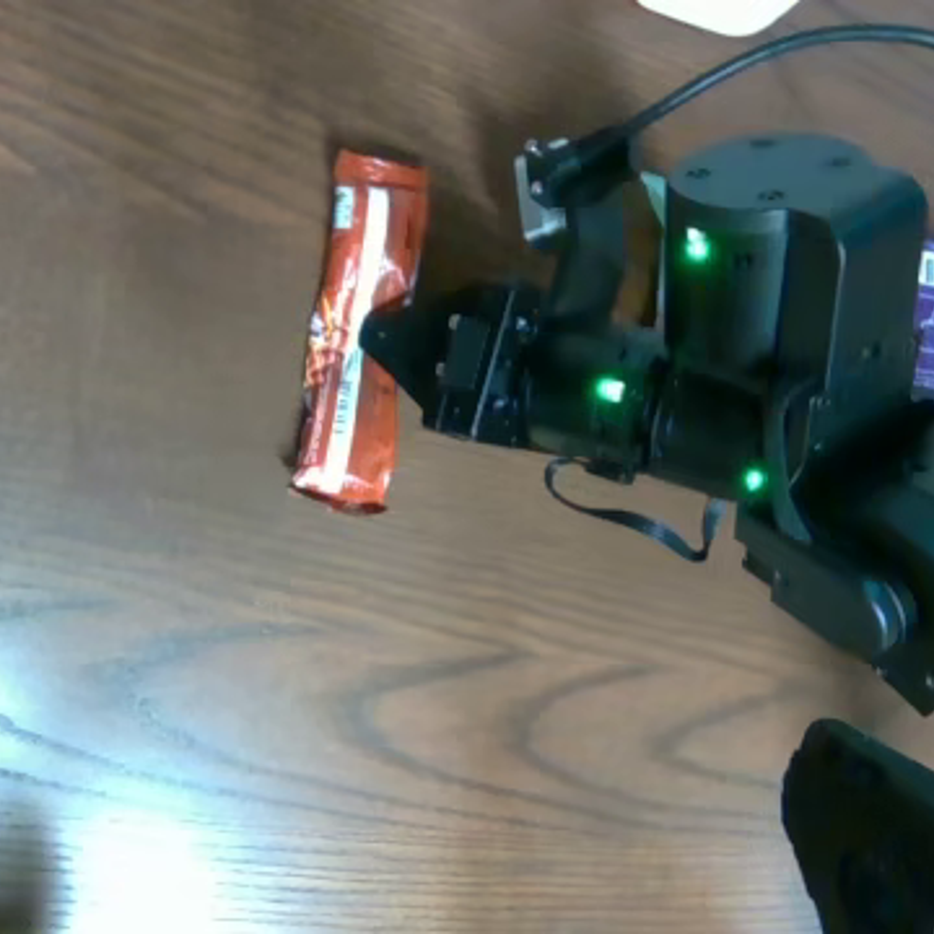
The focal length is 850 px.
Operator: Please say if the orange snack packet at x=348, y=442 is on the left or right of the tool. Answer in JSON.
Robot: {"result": "left"}
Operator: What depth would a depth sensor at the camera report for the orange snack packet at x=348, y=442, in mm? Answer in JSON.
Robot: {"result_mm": 402}
